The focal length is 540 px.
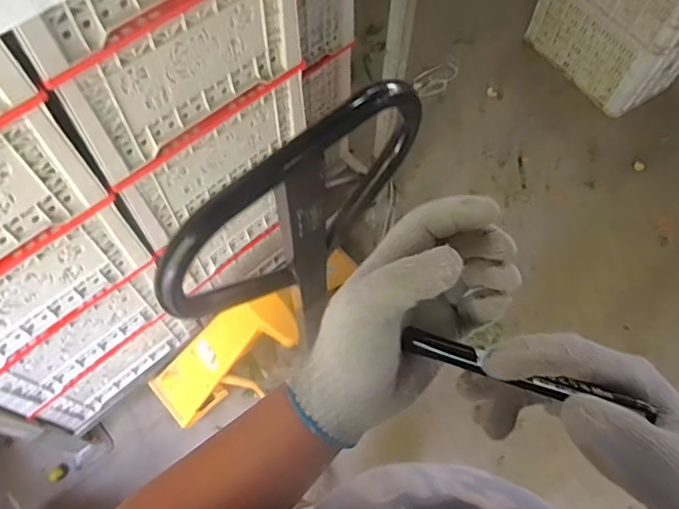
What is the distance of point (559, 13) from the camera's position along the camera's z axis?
204.8cm

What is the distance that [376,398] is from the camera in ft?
1.082

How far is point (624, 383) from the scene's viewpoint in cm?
30.6

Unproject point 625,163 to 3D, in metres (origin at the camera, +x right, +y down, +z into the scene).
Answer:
(1.046, -0.332, 2.013)

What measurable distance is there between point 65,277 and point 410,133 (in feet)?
2.197

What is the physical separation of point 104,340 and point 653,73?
1957 millimetres

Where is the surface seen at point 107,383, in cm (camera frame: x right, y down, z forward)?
(-58.6, 32.6, 135.3)

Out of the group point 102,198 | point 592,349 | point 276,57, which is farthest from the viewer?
point 276,57

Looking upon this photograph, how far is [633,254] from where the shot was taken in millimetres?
1845

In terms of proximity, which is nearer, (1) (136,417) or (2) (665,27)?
(1) (136,417)

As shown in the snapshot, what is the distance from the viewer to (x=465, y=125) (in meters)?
2.039

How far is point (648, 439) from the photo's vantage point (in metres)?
0.282

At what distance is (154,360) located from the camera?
143.5cm

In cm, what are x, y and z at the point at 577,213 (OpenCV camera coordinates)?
(82.6, -14.2, 190.9)

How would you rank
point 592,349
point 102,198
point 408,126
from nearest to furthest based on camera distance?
point 592,349, point 408,126, point 102,198

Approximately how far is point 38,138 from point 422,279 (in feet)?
2.077

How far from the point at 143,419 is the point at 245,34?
1.084m

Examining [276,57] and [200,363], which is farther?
[200,363]

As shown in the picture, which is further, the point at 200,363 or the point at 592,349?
the point at 200,363

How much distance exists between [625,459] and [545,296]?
1560 millimetres

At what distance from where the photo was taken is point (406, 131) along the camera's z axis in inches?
25.39

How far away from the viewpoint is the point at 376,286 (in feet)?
1.006

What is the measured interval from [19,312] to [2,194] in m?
0.277
